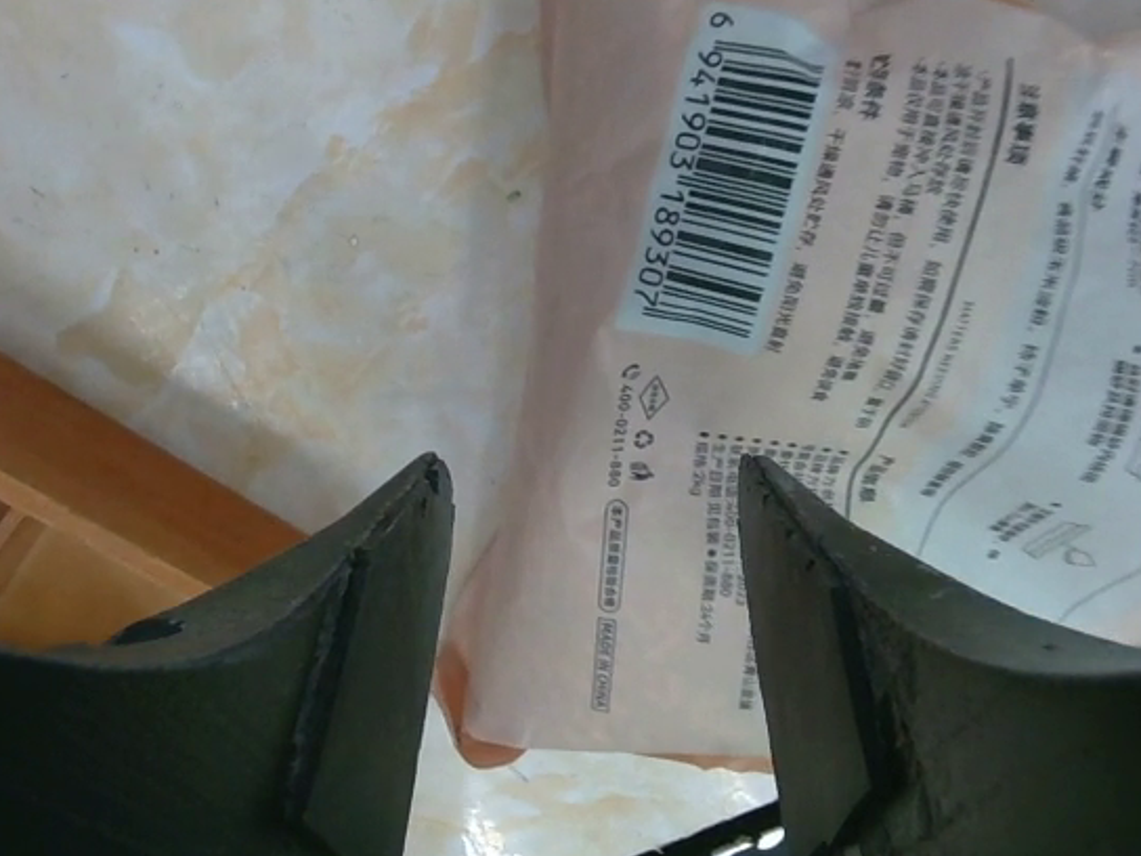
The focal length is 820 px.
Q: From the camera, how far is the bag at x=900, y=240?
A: ~0.169 metres
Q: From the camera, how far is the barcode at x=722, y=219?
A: ~0.172 metres
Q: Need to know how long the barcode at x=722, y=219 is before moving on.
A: ~0.067 metres
